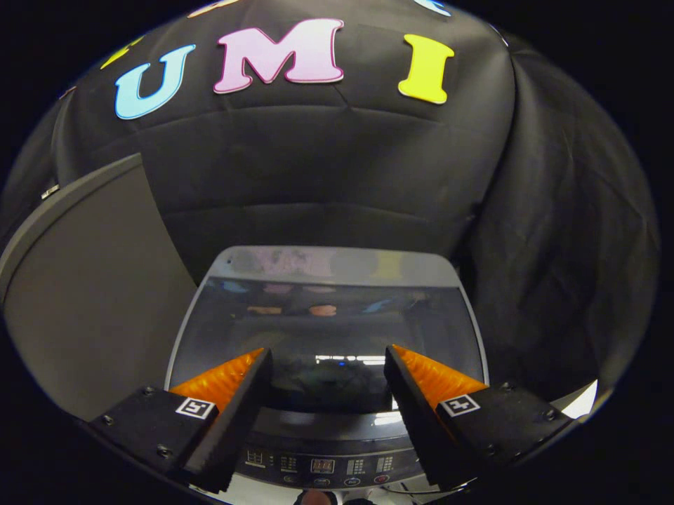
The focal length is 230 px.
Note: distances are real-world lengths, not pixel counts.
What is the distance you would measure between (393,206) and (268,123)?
46.1 cm

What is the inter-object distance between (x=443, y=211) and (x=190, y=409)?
2.653ft

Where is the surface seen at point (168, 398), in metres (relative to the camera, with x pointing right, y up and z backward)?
(-0.070, -0.069, -0.055)

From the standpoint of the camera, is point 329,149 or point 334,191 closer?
point 329,149

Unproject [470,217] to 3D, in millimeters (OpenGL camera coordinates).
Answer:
(482, 149, -727)

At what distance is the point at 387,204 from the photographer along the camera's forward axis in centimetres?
68.4

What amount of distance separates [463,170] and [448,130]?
157 millimetres

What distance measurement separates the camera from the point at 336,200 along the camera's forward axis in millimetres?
665

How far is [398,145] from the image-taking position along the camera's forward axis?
56.0 centimetres

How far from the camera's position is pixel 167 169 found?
20.74 inches

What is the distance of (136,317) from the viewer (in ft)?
0.606

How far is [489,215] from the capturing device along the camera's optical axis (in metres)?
0.658

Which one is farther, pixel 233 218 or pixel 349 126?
pixel 233 218

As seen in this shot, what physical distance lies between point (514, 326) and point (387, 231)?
57.3cm

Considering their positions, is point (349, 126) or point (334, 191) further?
point (334, 191)

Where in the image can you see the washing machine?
[325, 463]

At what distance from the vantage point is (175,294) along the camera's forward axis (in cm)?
27.6

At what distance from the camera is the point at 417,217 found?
719mm
